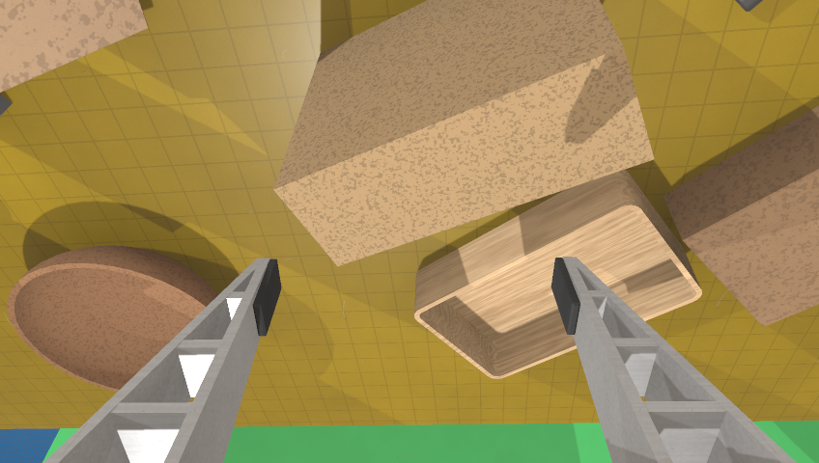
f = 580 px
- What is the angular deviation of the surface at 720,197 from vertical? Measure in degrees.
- 0 deg
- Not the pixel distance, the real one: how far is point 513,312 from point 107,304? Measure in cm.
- 26 centimetres
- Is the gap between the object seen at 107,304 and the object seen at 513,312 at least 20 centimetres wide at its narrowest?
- no
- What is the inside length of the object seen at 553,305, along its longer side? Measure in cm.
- 13 centimetres
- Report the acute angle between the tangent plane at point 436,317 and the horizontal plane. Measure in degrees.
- 90 deg
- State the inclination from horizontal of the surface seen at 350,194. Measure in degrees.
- 0 deg
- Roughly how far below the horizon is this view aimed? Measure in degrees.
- 47 deg
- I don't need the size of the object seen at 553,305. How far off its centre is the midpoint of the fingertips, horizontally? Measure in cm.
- 15 centimetres
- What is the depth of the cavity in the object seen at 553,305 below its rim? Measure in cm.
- 3 centimetres
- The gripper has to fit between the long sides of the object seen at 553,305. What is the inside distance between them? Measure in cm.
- 8 centimetres
